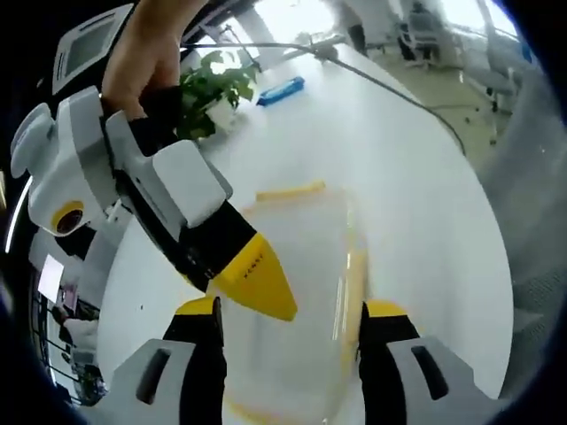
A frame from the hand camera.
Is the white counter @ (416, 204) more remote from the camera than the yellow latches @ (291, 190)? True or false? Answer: False.
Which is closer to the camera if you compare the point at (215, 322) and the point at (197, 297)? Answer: The point at (215, 322).
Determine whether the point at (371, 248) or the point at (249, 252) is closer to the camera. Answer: The point at (249, 252).
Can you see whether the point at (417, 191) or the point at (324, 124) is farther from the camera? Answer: The point at (324, 124).
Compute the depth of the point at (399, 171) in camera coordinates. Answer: 7.8 inches.
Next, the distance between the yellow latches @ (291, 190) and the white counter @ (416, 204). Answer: 6.5 inches.
